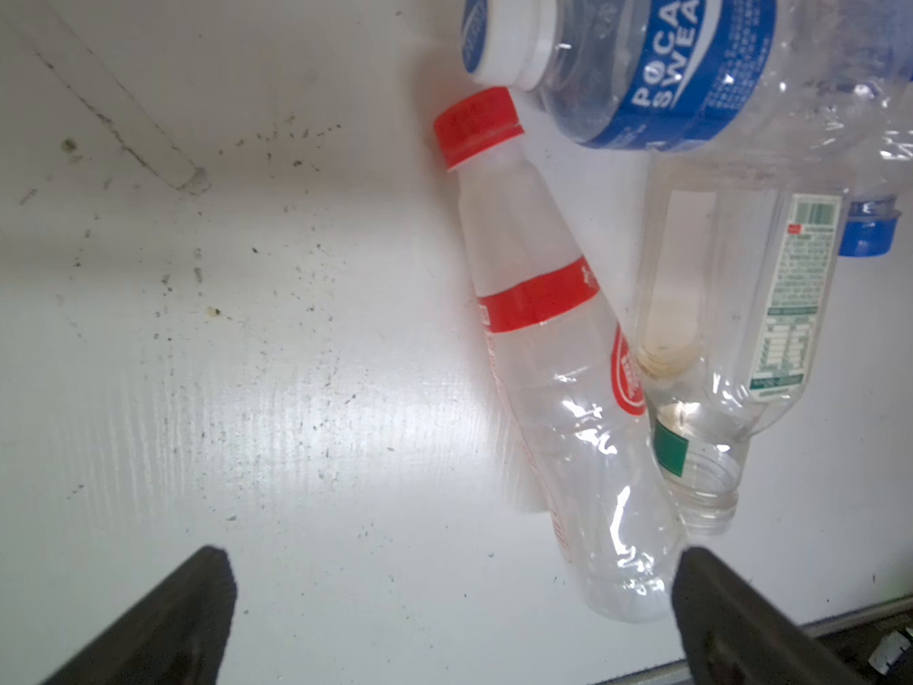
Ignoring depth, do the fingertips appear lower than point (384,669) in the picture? no
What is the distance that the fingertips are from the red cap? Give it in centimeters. 12.3
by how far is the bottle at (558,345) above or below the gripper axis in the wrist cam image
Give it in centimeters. up: 0.8
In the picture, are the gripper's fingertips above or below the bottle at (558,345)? below
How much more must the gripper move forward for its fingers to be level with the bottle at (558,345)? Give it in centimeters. 7.4
